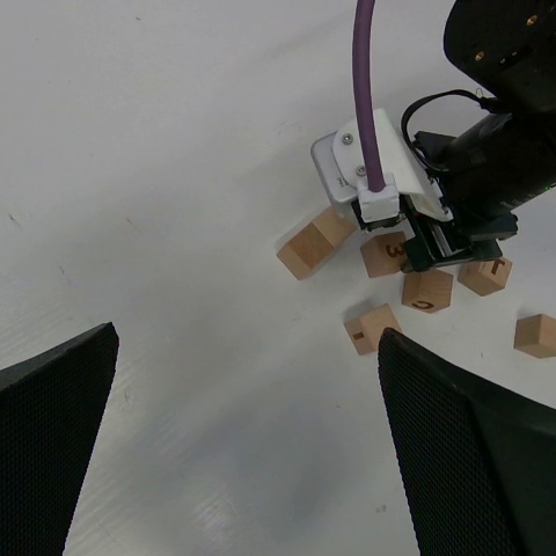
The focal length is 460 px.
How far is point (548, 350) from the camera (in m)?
0.40
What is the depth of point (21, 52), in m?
0.38
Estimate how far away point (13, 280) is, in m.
0.33
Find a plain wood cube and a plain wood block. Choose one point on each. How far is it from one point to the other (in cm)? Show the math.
Plain wood cube: pixel (540, 336), depth ≈ 39.4 cm
Plain wood block: pixel (428, 290), depth ≈ 38.0 cm
Gap in the image plane ≈ 11.3 cm
Depth gap = 39.4 − 38.0 = 1.4 cm
Straight-line distance = √(gap in the image plane² + depth gap²) = √(11.3² + 1.4²) = 11.4 cm
